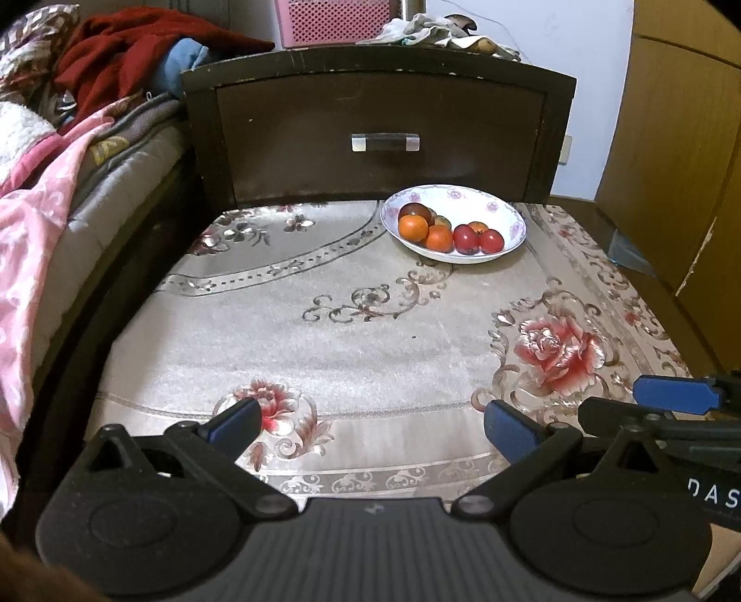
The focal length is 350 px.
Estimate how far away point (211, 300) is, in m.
0.33
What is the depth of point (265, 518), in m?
0.06
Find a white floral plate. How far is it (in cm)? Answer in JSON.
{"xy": [459, 203], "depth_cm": 46.0}
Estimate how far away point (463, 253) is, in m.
0.39
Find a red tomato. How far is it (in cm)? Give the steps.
Position in the image: (464, 237)
Endpoints: (463, 224), (468, 255)
Size in pixels = √((468 - 463)² + (255 - 224)²) = 31 px
Real size ≈ 3.6 cm
Depth = focal length · real size / size in pixels = 350 · 3.6 / 31 = 40.6 cm
